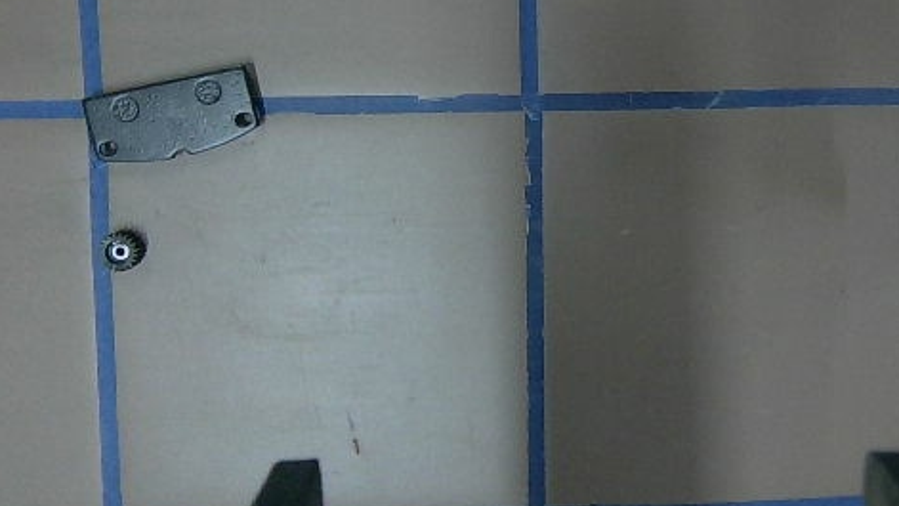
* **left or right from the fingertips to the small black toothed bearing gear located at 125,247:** Left.
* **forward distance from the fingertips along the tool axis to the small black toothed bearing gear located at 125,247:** 321 mm.
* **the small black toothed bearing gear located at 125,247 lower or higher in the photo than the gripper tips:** Higher.
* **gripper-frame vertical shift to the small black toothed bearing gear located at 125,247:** Down by 29 mm.
